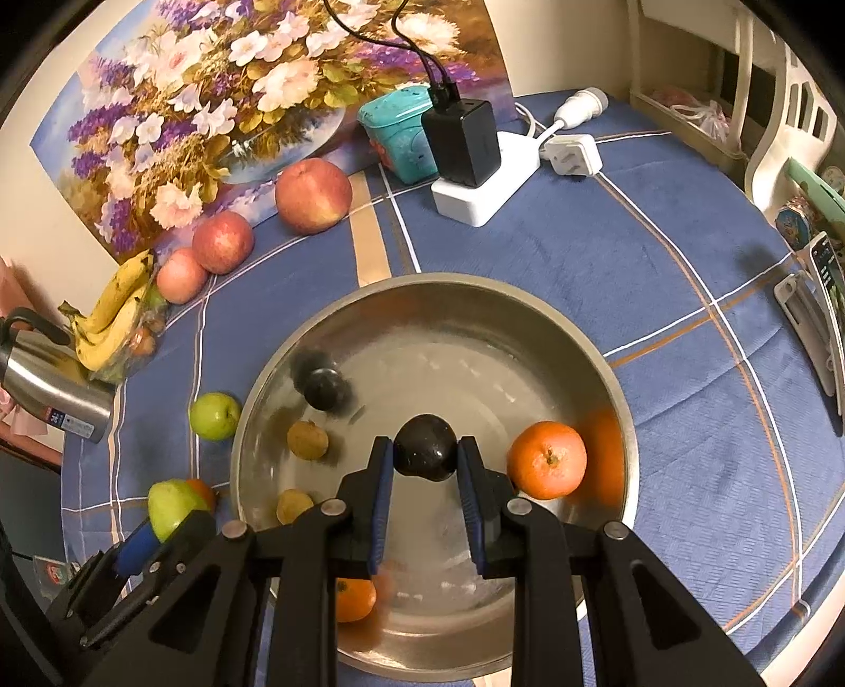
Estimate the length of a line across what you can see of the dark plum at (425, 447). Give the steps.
Physical span ≈ 2.5 cm
Edge pixels: (425, 414), (425, 479)
Span in the image = 479 - 414 = 65 px
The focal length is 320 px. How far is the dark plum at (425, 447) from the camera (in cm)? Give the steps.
Depth = focal length × physical span / span in the image = 320 × 2.5 / 65 = 12.3 cm
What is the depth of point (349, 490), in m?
0.09
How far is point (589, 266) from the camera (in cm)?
20.0
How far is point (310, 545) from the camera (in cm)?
6.2
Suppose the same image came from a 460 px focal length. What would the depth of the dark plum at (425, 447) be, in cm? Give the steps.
Depth = focal length × physical span / span in the image = 460 × 2.5 / 65 = 17.7 cm
